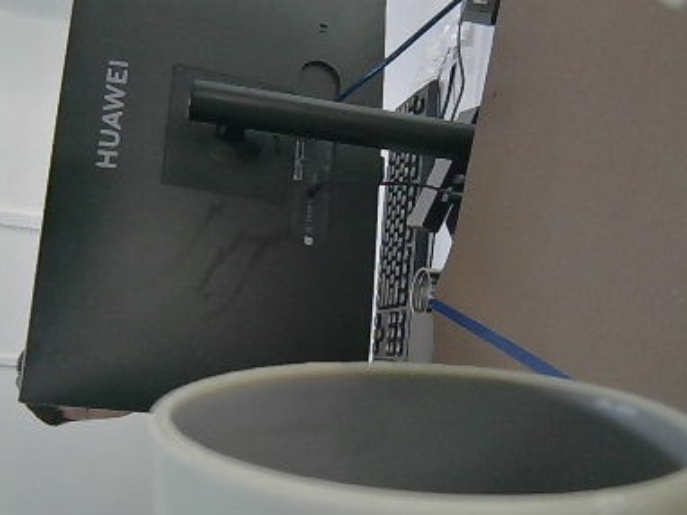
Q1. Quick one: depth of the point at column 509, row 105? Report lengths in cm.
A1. I'd say 65.8 centimeters.

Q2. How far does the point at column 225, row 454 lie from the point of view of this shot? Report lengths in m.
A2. I'd estimate 0.131 meters.

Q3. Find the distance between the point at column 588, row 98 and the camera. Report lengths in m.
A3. I'd estimate 0.549 meters.

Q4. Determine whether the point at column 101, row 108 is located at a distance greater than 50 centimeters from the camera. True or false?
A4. True.

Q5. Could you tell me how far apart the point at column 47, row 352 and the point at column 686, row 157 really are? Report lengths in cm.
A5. It comes to 52.8 centimeters.

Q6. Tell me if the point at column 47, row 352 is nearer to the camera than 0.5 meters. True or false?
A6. False.

